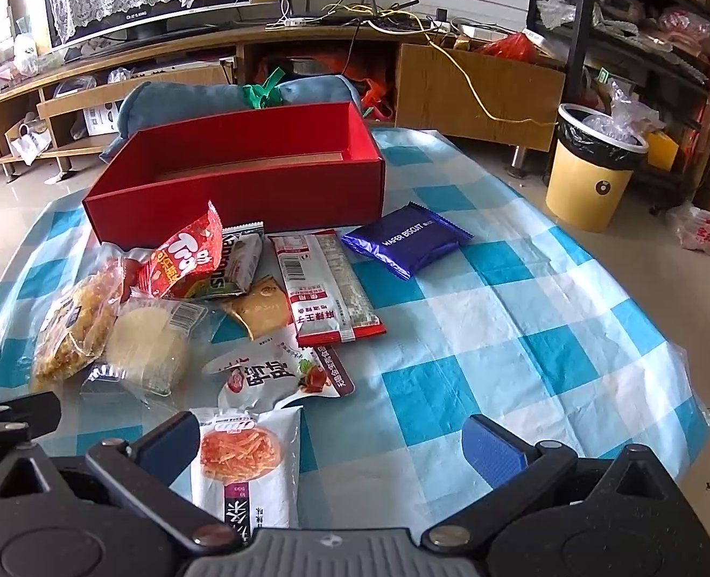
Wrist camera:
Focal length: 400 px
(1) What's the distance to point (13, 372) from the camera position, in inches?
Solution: 9.8 inches.
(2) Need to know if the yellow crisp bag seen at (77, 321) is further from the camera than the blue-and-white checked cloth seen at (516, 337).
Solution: No.
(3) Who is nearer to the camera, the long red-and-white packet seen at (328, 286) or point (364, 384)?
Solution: Point (364, 384).
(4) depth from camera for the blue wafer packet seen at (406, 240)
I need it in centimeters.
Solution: 34.3 centimeters.
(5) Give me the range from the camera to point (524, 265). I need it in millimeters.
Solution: 351 millimeters.
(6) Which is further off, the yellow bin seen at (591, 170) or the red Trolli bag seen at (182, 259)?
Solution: The yellow bin.
